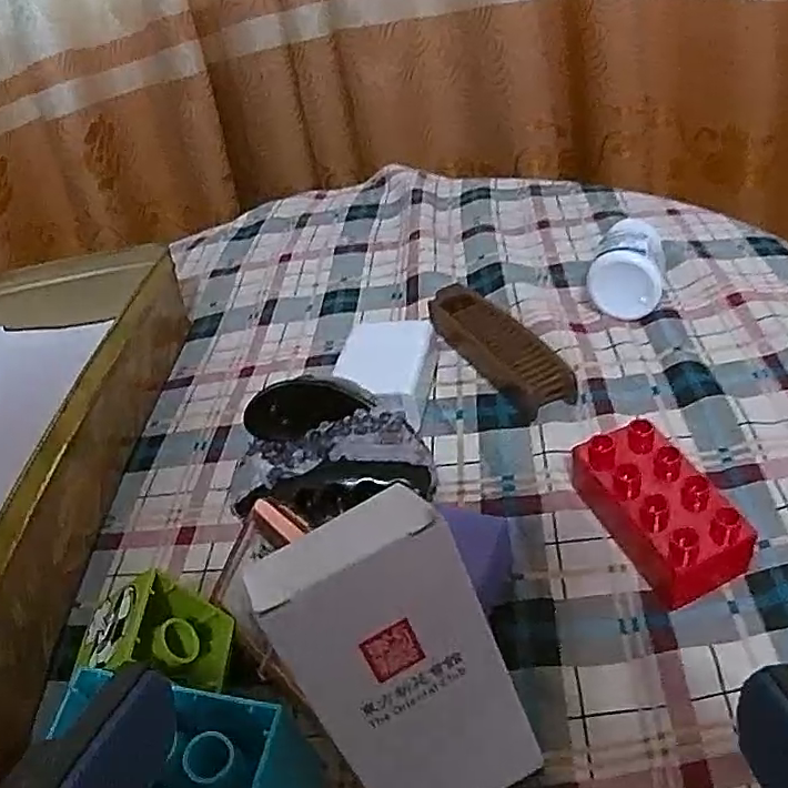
> If a curtain were drawn across the photo starting from the right edge, would the red brick seen at (665,524) be hidden before the centre is?
[A] yes [B] no
[A] yes
> If the red brick seen at (665,524) were put where the white bottle seen at (628,274) is and the white bottle seen at (628,274) where the red brick seen at (665,524) is, would the white bottle seen at (628,274) be moving toward the camera?
[A] yes [B] no
[A] yes
> Someone ordered these by distance from the lens, farthest first: the red brick seen at (665,524), then the white bottle seen at (628,274). Is that wrong or correct?
[A] correct [B] wrong
[B] wrong
> To give the brown comb more sideways clearance from the white bottle seen at (628,274), which way should the brown comb be slid in the image, left or right?
[A] right [B] left
[B] left
> Which side of the frame, left or right, would you cut away to lose the red brick seen at (665,524) while keeping the teal brick seen at (215,763)?
[A] left [B] right
[B] right
> Where should a text box go to avoid covering the white bottle seen at (628,274), left or right?
[A] right [B] left
[B] left
